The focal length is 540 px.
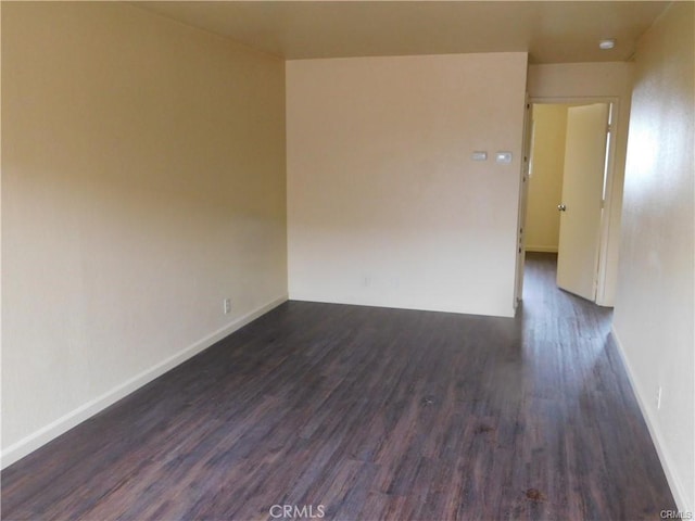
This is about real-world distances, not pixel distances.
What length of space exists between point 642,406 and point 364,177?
10.6 feet

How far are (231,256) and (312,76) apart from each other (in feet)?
6.83

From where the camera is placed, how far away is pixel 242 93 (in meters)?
4.66

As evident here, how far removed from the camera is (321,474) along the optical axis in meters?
2.59

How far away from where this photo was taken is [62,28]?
2797mm

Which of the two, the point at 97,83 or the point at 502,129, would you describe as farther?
the point at 502,129

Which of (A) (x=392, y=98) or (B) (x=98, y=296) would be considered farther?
(A) (x=392, y=98)

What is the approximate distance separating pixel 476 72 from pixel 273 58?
1.91 m

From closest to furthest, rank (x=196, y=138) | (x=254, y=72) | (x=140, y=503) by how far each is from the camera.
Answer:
(x=140, y=503) < (x=196, y=138) < (x=254, y=72)

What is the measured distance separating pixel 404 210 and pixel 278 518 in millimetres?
3632

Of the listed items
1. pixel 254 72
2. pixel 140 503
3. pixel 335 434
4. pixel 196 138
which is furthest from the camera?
pixel 254 72

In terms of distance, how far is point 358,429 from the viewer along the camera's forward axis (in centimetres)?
304

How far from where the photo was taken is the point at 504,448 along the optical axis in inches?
111

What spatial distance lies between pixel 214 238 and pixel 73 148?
1.54 m

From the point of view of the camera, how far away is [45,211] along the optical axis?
2.75 metres

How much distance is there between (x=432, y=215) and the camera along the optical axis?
536 centimetres

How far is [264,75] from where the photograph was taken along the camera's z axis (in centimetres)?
504

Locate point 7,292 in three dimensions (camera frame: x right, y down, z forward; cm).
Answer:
(-162, 15, 258)

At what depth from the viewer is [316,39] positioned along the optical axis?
14.5ft

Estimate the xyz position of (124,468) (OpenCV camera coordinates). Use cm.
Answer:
(-108, 100, 262)

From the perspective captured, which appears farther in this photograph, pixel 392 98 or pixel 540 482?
pixel 392 98

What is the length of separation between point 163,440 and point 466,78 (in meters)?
3.97

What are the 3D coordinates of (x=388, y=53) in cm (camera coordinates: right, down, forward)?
(37, -190, 499)
